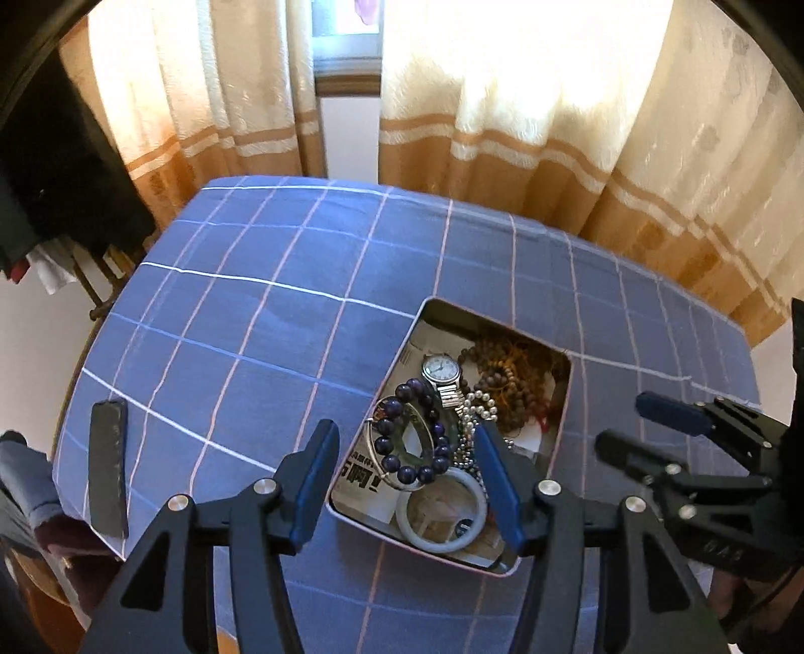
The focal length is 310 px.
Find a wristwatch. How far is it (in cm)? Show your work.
Location: (439, 369)
Edge pixels: (431, 355), (463, 404)
Size in the image = √((463 - 431)² + (404 - 355)²) = 59 px
Real size ≈ 5.3 cm
Distance = focal length · real size / size in the image = 310 · 5.3 / 59 = 27.8 cm
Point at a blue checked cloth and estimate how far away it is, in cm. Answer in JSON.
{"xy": [269, 312], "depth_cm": 30.3}
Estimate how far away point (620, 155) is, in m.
0.493
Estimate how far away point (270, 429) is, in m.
0.249
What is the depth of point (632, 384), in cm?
29.2
